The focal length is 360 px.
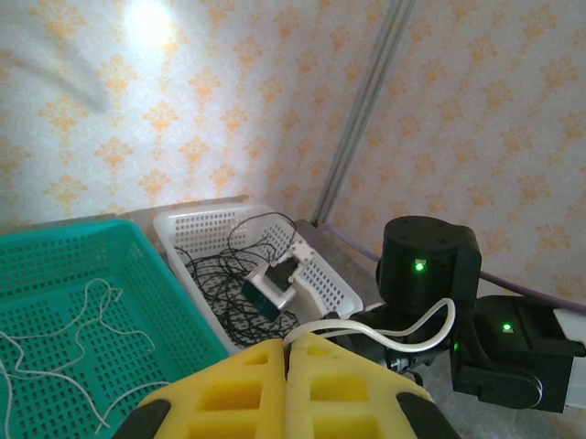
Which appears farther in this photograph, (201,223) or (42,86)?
(201,223)

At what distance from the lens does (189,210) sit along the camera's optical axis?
2.328ft

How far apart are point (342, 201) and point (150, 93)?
58.4 cm

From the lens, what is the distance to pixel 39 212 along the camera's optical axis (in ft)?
1.830

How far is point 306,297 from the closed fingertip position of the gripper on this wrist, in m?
0.193

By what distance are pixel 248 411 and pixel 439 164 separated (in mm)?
806

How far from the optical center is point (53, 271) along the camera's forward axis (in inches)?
22.63

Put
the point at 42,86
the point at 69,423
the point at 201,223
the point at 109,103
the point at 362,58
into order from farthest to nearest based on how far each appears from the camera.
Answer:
the point at 362,58, the point at 201,223, the point at 109,103, the point at 42,86, the point at 69,423

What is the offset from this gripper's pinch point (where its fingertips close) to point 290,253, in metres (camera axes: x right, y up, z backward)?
(0.001, 0.007, -0.203)

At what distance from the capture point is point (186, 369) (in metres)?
0.506

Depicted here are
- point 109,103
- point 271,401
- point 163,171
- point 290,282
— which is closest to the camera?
point 271,401

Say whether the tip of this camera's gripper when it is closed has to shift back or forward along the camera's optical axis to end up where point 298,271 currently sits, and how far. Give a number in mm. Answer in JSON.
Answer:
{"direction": "forward", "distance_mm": 196}

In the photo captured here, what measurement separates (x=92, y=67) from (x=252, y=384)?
55.2 centimetres

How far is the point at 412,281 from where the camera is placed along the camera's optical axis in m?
0.257

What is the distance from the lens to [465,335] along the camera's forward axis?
10.17 inches

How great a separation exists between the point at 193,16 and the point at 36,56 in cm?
21.9

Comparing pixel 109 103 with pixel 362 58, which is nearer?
pixel 109 103

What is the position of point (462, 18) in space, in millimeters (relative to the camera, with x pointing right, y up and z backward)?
(339, 392, -693)

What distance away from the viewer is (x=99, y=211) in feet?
2.037

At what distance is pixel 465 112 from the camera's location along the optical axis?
719 millimetres

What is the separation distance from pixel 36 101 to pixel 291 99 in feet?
1.467

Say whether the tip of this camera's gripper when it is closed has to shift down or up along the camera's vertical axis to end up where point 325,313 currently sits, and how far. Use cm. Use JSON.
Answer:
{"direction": "down", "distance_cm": 3.8}

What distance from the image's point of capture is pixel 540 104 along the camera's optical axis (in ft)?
2.055

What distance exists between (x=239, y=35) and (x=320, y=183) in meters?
0.470

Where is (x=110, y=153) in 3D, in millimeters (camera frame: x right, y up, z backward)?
(-286, 108, -575)

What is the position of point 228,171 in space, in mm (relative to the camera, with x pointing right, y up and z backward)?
(-126, 102, -754)

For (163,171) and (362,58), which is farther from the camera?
(362,58)
